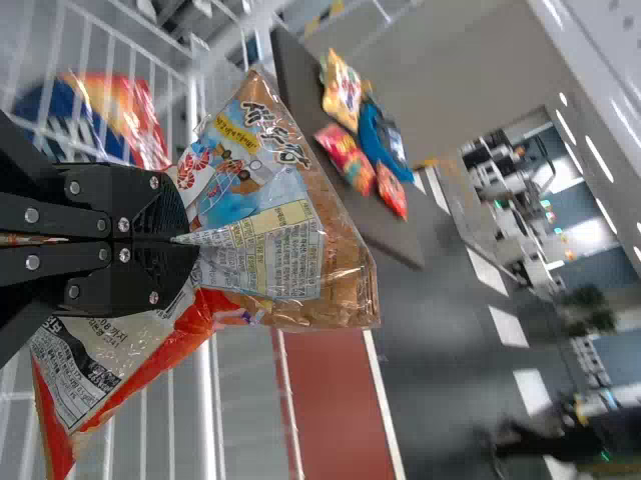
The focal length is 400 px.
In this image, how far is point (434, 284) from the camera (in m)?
4.125

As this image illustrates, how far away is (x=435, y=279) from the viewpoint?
13.902 ft

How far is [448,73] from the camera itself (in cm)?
176.3

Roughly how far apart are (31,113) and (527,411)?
18.738ft

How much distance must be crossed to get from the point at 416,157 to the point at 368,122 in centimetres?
80.1

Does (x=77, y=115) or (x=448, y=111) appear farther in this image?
(x=448, y=111)

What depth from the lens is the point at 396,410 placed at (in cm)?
247.5

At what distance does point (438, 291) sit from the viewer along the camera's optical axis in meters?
4.116

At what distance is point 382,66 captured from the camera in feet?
5.737

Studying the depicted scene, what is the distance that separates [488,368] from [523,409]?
3.194 feet

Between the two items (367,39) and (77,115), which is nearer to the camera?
(77,115)

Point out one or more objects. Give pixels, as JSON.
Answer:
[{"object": "gold-and-orange snack bag", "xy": [299, 215]}]

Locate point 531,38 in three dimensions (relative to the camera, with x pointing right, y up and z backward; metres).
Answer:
(0.875, 0.849, -1.657)

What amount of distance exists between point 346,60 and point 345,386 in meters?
1.681

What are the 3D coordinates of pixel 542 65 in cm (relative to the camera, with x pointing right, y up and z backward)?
(98.7, 78.6, -177.6)

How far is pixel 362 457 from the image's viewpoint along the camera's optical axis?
2.035 metres

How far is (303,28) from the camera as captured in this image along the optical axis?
2198 millimetres

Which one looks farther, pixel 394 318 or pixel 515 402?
pixel 515 402
